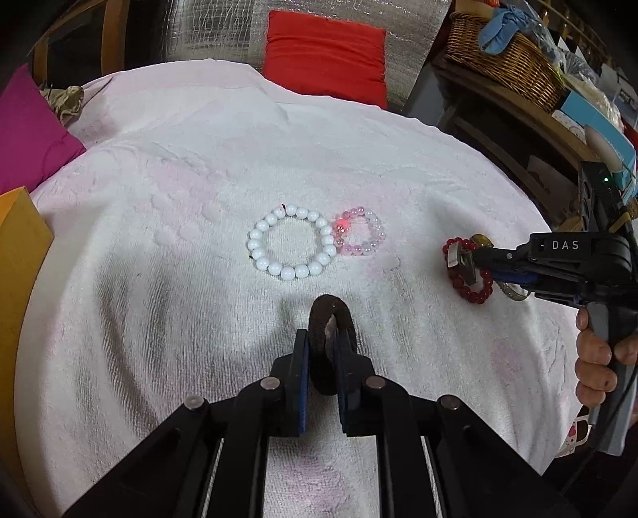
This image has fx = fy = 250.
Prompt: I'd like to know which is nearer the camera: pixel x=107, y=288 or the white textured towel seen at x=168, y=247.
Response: Pixel x=107, y=288

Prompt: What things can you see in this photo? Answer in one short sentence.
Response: I can see beaded bracelets, a white cloth, red and magenta cushions, a wicker basket, black grippers and part of a hand.

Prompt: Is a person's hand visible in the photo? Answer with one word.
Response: Yes

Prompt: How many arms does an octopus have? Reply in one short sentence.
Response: An octopus has eight arms.

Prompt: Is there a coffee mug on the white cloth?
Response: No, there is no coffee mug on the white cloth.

